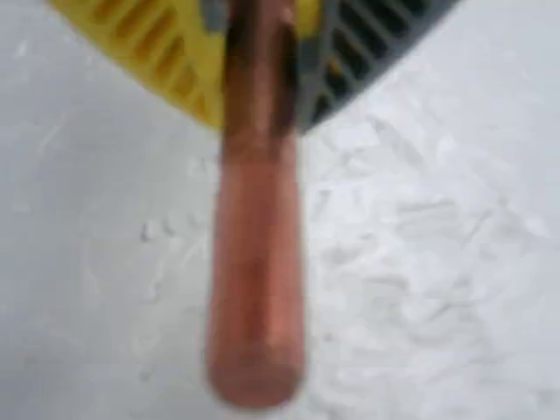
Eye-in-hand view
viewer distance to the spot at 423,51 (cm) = 15
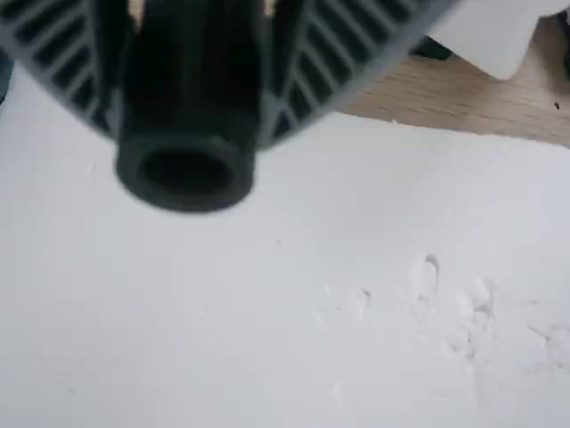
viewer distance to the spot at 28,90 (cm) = 22
